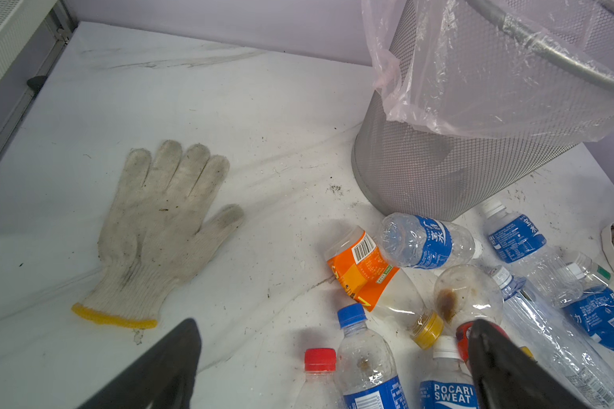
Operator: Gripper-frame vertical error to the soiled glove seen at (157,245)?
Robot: Down 0.108 metres
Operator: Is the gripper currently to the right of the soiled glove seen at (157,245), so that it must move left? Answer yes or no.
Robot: Yes
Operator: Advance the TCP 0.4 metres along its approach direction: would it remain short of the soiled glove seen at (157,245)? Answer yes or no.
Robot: No
